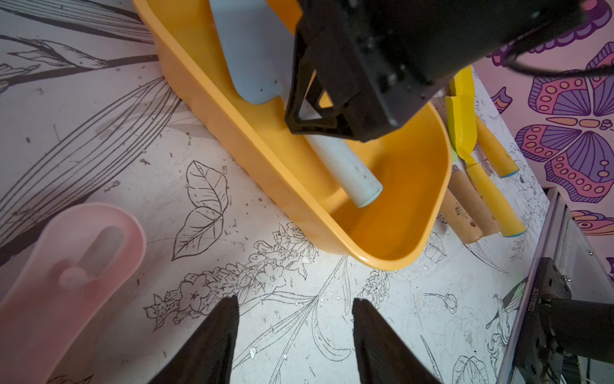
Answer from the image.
**Question:** Give the distance from the end effector fingertips to the box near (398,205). I need it in centimetres.
**Answer:** 13.8

**Question:** Give the distance from the end effector fingertips to the pink dustpan handle. I need it in centimetres.
**Answer:** 10.1

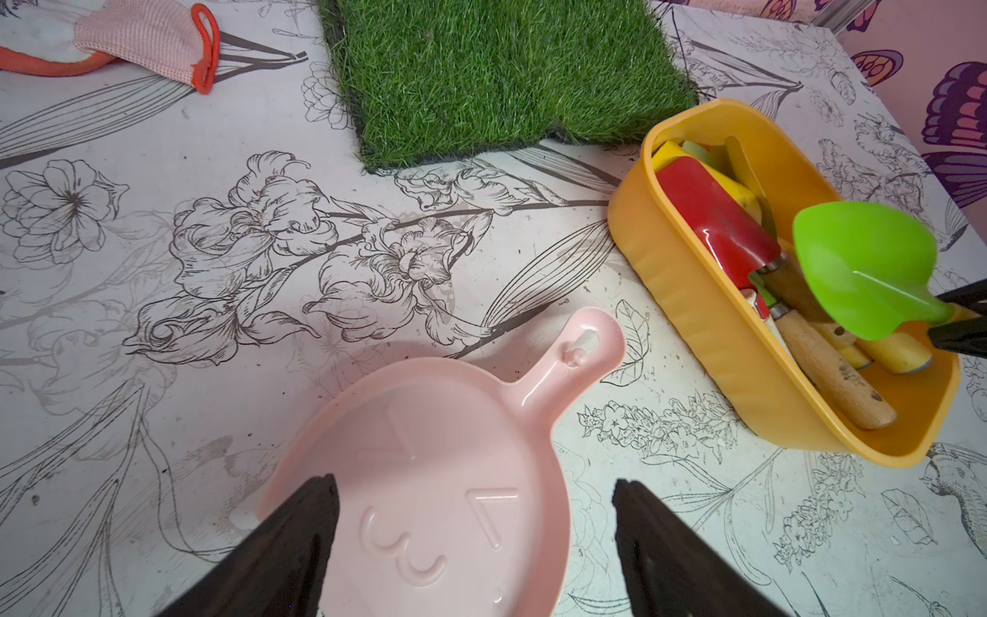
**Question:** Give the distance from the end effector fingertips to the pink dustpan near (426,454). I need it in centimetres.
**Answer:** 10.2

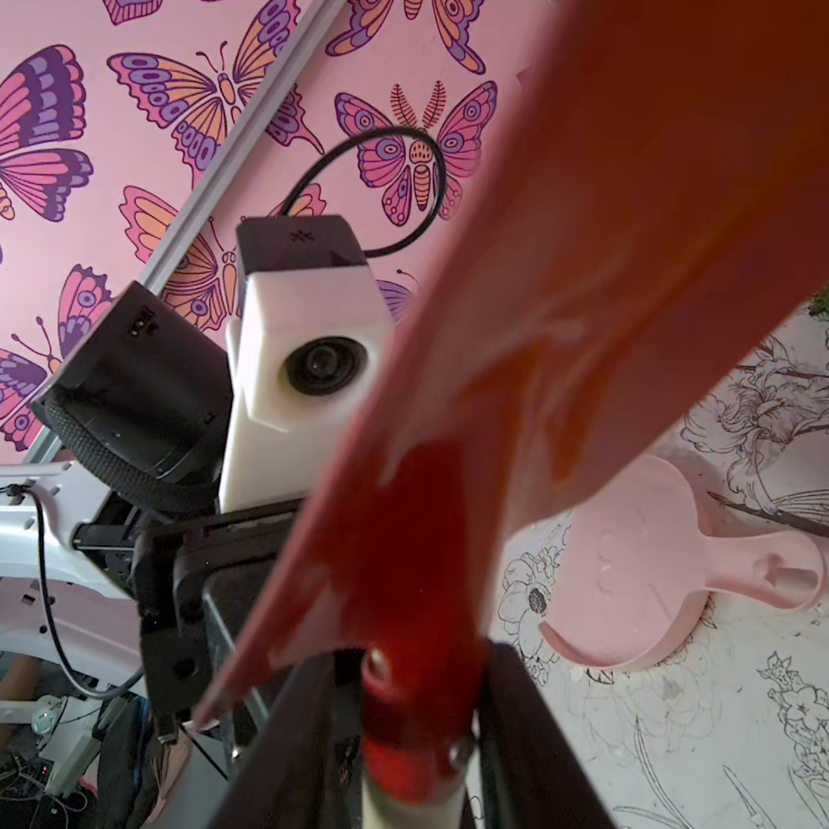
**Question:** Give the distance from the end effector fingertips to the pink dustpan near (660,568). I need it in centimetres.
**Answer:** 34.4

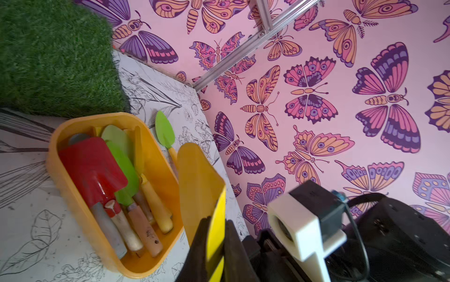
**Question:** Give the distance from the end effector fingertips to the box near (73,202). I need it in centimetres.
**Answer:** 22.0

